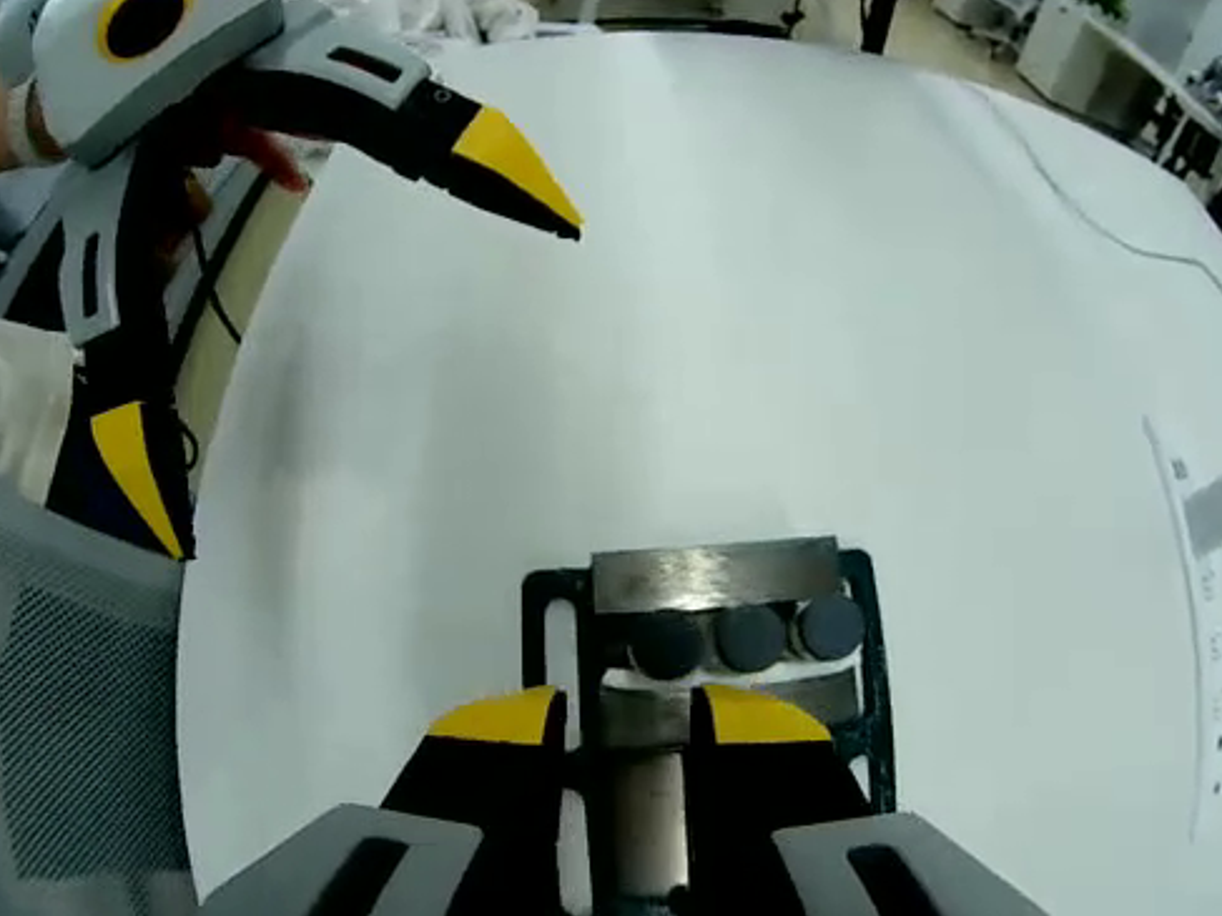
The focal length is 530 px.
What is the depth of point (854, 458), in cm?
21.7
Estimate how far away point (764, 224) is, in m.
0.280
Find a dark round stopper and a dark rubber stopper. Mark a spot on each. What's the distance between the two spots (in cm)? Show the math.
Dark round stopper: pixel (666, 641), depth ~ 12.7 cm
Dark rubber stopper: pixel (749, 631), depth ~ 12.9 cm
Gap across the image ~ 2.2 cm
Depth gap = 12.9 - 12.7 = 0.2 cm
Straight-line distance = sqrt(gap across the image**2 + depth gap**2) = sqrt(2.2**2 + 0.2**2) = 2.2 cm
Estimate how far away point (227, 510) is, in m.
0.210
